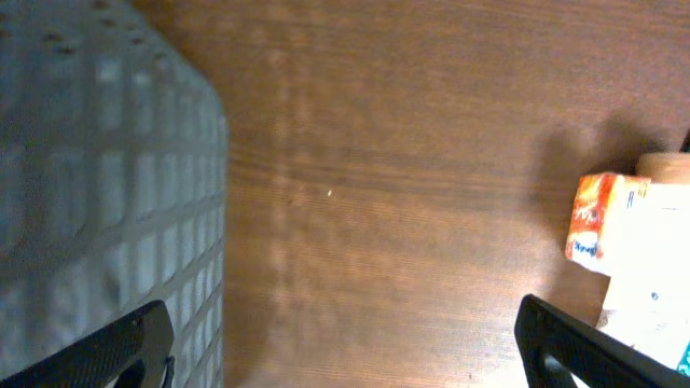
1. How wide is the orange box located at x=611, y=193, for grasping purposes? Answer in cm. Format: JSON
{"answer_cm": 4.4}
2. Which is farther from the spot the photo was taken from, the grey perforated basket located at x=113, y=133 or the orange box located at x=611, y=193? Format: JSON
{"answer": "orange box"}
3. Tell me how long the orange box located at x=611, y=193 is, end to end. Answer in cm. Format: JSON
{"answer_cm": 7.6}
